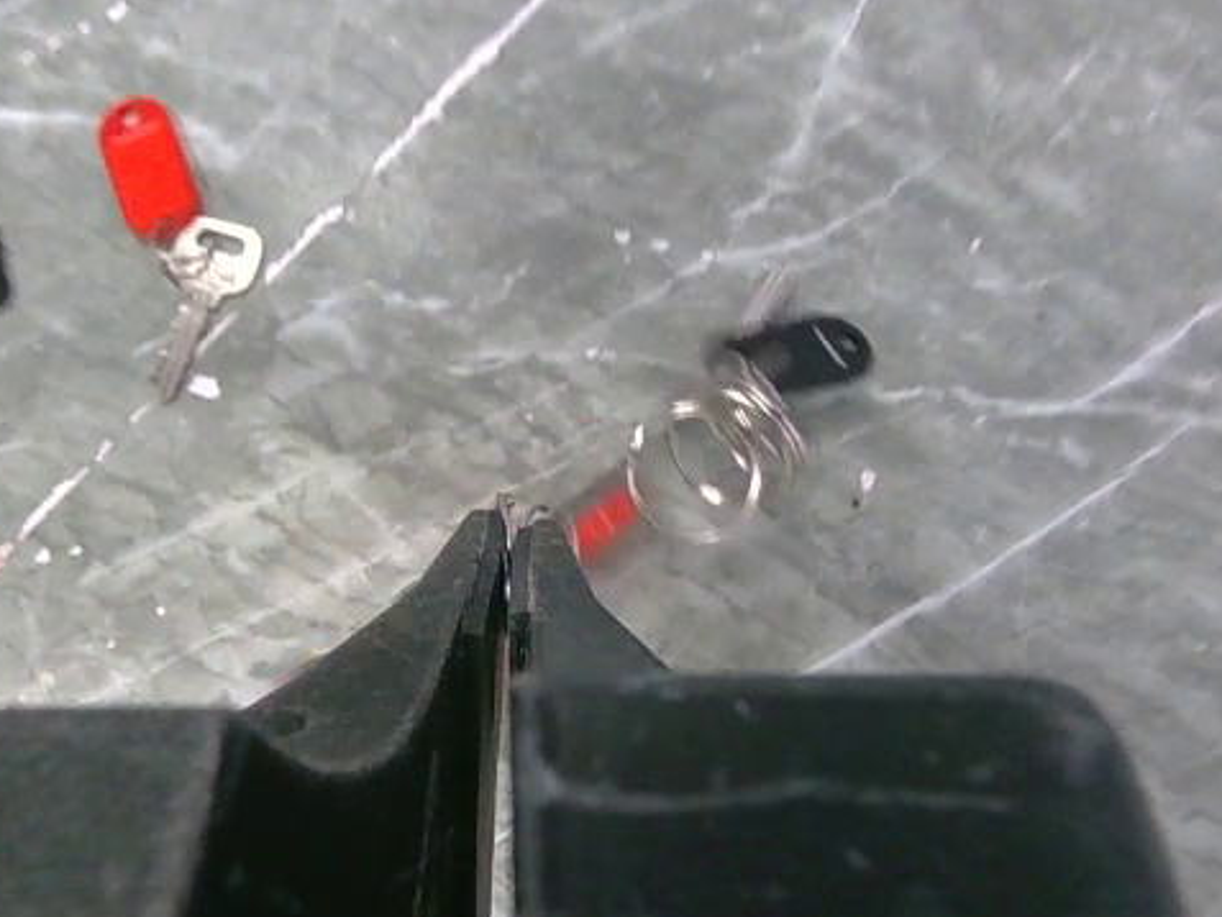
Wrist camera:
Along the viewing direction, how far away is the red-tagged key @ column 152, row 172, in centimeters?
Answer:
28.7 centimeters
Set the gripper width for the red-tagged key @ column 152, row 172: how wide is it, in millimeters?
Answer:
23 millimeters
